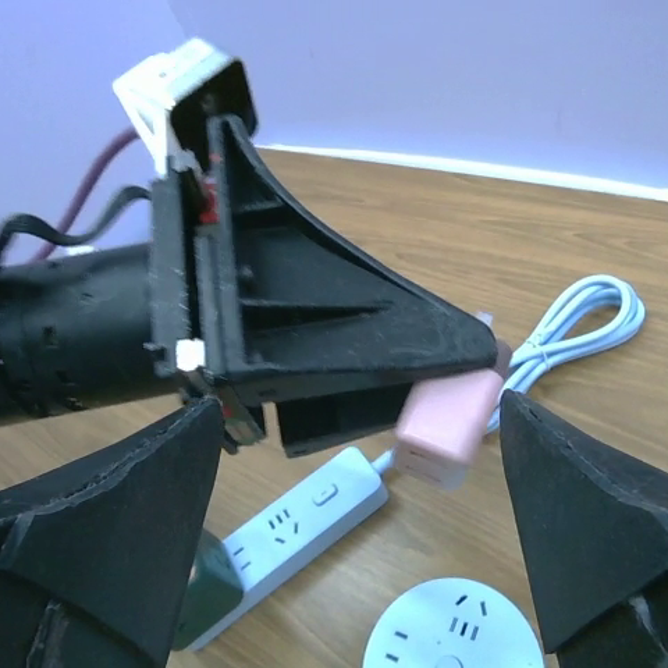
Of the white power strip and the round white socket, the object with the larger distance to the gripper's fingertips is the white power strip.
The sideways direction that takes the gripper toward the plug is right.
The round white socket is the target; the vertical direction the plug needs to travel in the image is down.
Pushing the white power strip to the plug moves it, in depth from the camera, closer
